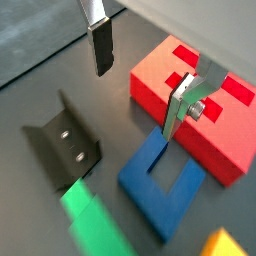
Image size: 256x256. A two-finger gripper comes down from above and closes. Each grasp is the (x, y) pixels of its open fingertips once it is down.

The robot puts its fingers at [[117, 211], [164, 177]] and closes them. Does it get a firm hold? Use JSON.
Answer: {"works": true}

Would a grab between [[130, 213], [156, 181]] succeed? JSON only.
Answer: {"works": true}

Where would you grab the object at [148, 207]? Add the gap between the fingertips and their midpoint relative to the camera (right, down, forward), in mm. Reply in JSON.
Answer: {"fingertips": [[132, 151], [155, 177]], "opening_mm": 53, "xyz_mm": [33, 48, 276]}

